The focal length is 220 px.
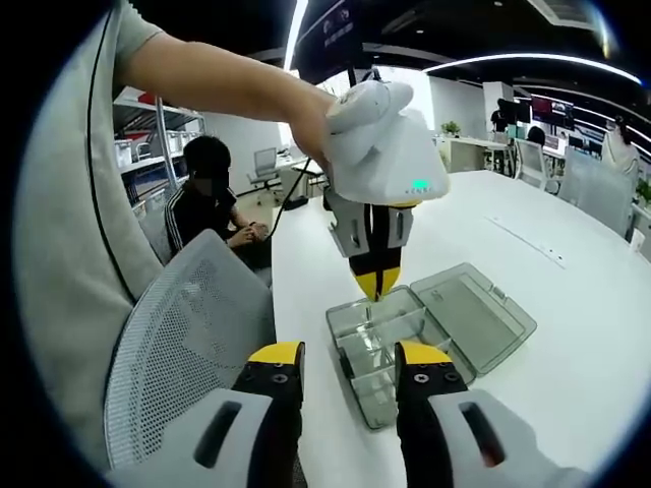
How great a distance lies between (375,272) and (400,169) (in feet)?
0.406

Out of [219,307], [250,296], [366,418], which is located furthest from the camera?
[250,296]

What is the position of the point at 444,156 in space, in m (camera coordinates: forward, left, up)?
(3.388, -1.890, 1.697)

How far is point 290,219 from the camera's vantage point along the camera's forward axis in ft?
2.233

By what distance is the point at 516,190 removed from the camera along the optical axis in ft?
2.303

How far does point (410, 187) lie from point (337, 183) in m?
0.049

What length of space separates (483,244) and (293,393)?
0.488 meters

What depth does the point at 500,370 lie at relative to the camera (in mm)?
178

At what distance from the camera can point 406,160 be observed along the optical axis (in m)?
0.105

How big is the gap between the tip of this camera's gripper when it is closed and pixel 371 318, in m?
0.176

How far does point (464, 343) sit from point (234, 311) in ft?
1.047

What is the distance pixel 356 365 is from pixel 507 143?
4539mm

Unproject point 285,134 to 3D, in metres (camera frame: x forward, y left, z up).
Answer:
(3.576, 1.068, 2.150)

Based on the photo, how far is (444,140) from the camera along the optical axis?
3.263 metres

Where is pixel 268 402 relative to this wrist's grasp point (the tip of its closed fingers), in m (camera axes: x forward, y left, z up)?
(-0.073, 0.036, 0.004)

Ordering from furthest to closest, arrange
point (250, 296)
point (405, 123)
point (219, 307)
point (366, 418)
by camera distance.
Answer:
point (250, 296) > point (219, 307) > point (366, 418) > point (405, 123)

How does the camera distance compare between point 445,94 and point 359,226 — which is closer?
point 359,226

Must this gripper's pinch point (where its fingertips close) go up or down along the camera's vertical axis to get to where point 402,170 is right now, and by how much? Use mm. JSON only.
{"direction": "up", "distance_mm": 97}

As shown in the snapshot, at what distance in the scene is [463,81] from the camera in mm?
3597

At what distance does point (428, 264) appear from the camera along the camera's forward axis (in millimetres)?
385

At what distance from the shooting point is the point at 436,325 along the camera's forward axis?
0.224 metres

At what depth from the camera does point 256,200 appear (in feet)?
12.020

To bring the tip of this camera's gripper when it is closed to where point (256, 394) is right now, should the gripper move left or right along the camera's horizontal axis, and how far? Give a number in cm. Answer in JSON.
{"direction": "left", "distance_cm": 4.1}

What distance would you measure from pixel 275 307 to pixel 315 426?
0.214 m

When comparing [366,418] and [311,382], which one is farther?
[311,382]

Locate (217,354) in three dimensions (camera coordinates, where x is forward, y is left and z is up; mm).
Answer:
(210, 155, -133)

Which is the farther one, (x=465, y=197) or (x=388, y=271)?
(x=465, y=197)
